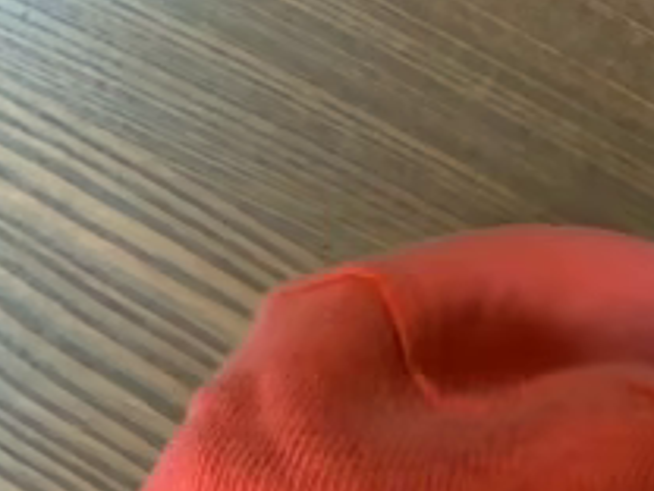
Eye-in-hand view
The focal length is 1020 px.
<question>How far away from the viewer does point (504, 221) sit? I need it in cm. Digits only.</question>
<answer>25.5</answer>
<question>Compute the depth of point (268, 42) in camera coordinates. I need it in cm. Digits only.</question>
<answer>25.5</answer>
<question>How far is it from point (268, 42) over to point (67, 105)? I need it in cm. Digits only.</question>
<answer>5.2</answer>
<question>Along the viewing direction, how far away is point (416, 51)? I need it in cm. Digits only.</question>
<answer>25.4</answer>
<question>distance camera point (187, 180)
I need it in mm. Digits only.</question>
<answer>257</answer>
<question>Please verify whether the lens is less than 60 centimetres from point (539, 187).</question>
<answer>Yes.</answer>
